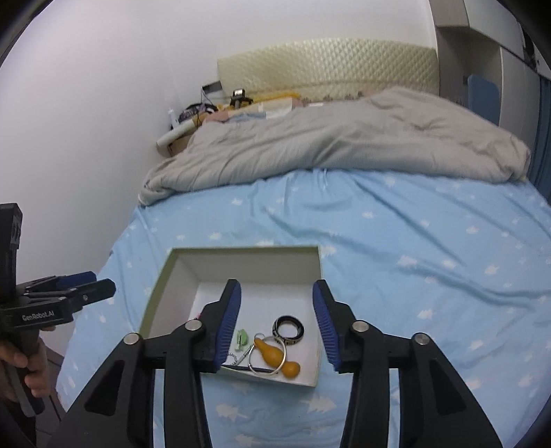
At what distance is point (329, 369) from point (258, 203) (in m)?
0.42

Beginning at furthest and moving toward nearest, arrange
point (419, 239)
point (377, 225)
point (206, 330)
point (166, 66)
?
point (166, 66) → point (377, 225) → point (419, 239) → point (206, 330)

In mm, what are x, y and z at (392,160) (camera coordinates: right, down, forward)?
(330, -182, 519)

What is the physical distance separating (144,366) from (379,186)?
572 mm

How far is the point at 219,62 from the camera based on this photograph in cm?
124.7

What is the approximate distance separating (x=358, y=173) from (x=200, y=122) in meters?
1.22

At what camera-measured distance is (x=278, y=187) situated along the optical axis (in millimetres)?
569

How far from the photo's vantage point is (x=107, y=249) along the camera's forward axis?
91.1 cm

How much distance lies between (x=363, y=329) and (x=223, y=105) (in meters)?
1.69

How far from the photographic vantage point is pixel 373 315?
28.8 cm

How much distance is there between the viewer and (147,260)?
479 mm

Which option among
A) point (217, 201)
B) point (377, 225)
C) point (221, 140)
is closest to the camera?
point (377, 225)

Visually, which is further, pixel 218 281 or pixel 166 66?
pixel 166 66

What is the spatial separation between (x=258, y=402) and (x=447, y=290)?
14.04 inches

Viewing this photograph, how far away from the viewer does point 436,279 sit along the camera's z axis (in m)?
0.29

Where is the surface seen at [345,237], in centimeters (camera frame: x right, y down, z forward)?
(13.6, 2.6, 40.2)

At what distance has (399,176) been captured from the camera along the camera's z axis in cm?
51.9

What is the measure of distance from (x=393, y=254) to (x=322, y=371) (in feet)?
0.79

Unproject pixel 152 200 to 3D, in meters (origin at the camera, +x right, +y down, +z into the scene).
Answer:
(-0.447, -0.087, 0.686)

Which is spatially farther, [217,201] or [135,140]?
[135,140]

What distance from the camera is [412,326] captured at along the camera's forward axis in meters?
0.25

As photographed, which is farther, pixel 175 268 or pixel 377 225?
pixel 377 225

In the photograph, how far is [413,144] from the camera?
1.682 ft
